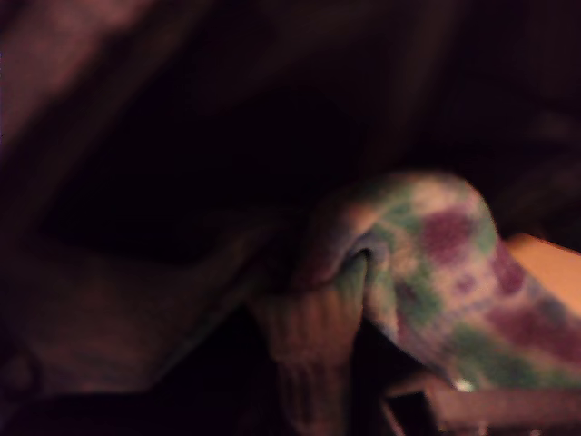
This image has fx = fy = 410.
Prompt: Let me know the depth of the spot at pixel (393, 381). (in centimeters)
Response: 8.2

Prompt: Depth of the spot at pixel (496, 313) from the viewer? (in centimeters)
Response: 13.8

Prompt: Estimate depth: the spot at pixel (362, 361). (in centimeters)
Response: 9.1

